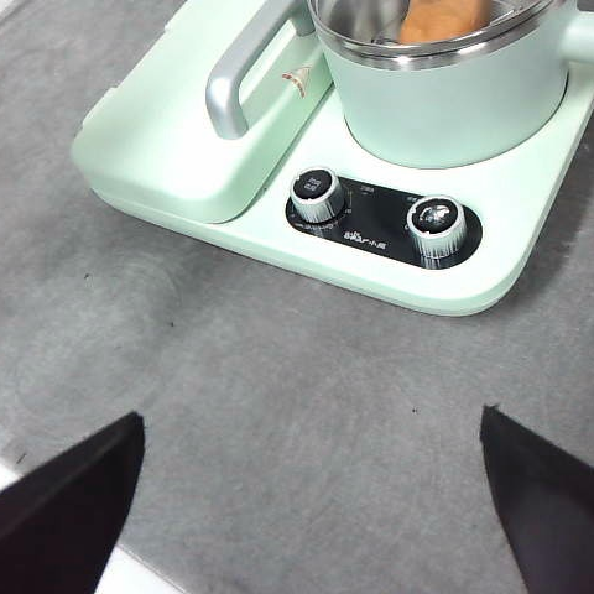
Input: Give the along-axis distance from the fingertip plane to the orange-brown potato.
a: 46 cm
b: 26 cm
Output: b
Input: State the lateral offset of the orange-brown potato with respect to the gripper tips.
a: 7 cm left
b: 7 cm right
Output: b
Input: How far should the end effector advance along its axis to be level with the knob at 317,192?
a: 61 cm
b: 94 cm
c: 26 cm
d: 40 cm
Output: c
Input: distance left right from fingers to the lid at 347,21?
a: 2 cm left
b: 2 cm right
Output: b
